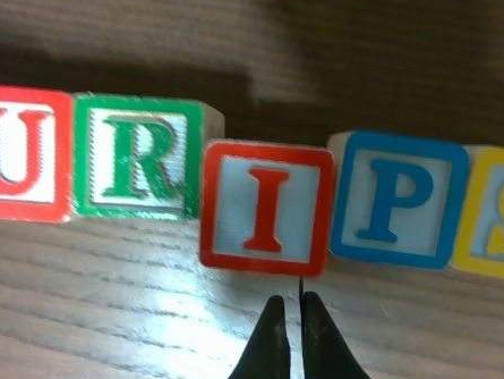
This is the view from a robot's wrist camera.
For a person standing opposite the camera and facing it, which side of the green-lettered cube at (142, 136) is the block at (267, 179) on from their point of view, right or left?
left
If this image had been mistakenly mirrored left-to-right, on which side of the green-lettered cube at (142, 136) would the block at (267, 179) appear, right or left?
left
